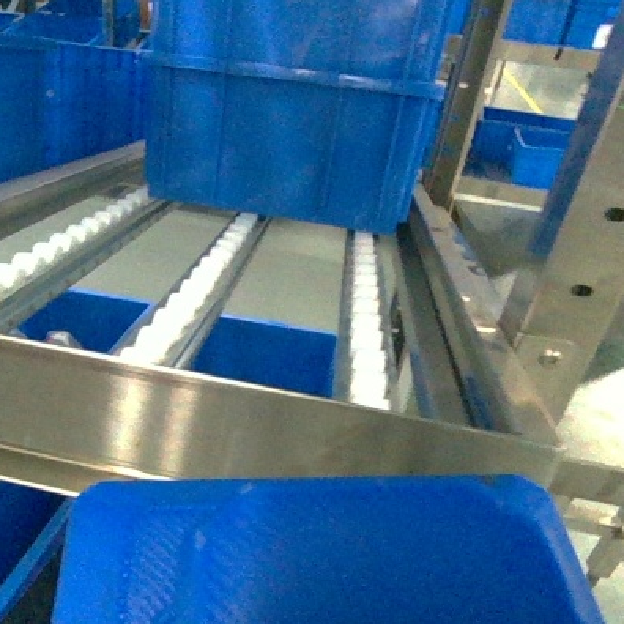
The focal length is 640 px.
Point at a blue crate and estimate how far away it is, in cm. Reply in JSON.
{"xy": [297, 92], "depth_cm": 70.8}
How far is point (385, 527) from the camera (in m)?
0.070
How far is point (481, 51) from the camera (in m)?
0.880
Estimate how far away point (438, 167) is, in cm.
97.7
